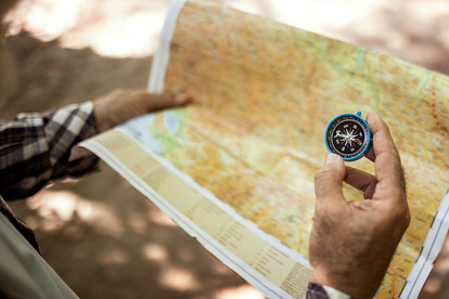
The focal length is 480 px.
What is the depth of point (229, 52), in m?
0.558
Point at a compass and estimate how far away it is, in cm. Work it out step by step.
Location: (348, 137)
Endpoints: (336, 116), (360, 157)
Span in pixels = sqrt((360 - 336)**2 + (157 - 116)**2) = 48 px
Real span ~ 4.4 cm
Distance = focal length * real span / span in pixels = 480 * 4.4 / 48 = 44.0 cm
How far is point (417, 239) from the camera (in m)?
0.448
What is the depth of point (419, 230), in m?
0.449
